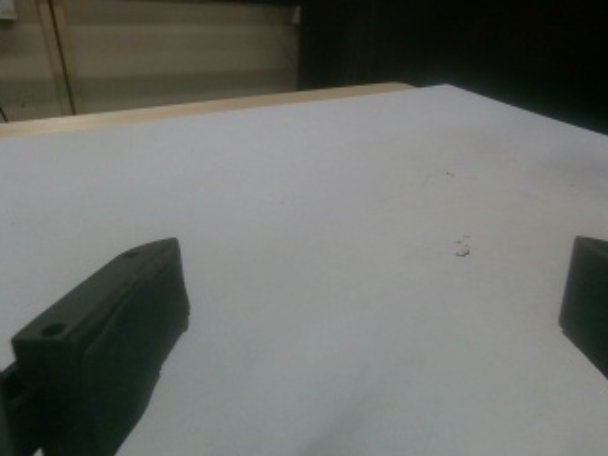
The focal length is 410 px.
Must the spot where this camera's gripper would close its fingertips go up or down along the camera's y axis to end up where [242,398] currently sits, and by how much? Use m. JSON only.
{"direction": "down", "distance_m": 0.061}

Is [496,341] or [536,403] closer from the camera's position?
[536,403]

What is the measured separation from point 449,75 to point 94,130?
0.815 m

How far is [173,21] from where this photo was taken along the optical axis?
1.538 m

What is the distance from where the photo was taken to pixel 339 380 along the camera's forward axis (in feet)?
0.585

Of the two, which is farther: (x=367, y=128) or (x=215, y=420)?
(x=367, y=128)

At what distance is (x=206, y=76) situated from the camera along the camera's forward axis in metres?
1.726

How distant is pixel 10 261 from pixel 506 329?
0.877ft

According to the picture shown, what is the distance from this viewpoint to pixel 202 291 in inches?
8.64

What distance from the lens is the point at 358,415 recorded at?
0.542 ft

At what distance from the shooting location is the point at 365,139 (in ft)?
1.423

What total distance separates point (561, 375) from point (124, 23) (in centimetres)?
163.7

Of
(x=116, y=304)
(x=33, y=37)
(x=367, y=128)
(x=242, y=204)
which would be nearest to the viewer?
(x=116, y=304)

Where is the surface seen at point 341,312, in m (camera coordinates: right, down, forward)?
(0.019, 0.044, 0.213)

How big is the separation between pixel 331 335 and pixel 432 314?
0.058 m

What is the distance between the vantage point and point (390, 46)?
1.198m

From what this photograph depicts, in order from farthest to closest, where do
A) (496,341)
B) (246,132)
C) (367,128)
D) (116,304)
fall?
(367,128)
(246,132)
(496,341)
(116,304)

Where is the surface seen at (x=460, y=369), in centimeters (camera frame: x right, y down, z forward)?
(7.4, 6.6, 18.8)

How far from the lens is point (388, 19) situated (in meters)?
1.183

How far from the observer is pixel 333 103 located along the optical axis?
1.733ft

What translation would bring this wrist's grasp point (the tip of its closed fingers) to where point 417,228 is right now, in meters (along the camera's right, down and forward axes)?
(0.063, -0.007, 0.178)

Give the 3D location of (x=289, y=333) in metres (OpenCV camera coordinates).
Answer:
(-0.007, 0.051, 0.199)

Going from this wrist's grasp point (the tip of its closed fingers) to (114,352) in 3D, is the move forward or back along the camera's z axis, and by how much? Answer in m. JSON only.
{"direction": "back", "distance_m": 0.046}

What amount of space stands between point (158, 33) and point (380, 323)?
1.614 m

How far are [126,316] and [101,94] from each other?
1659mm

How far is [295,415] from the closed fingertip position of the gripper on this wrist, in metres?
0.086

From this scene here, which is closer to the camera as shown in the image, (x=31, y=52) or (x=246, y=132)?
(x=246, y=132)
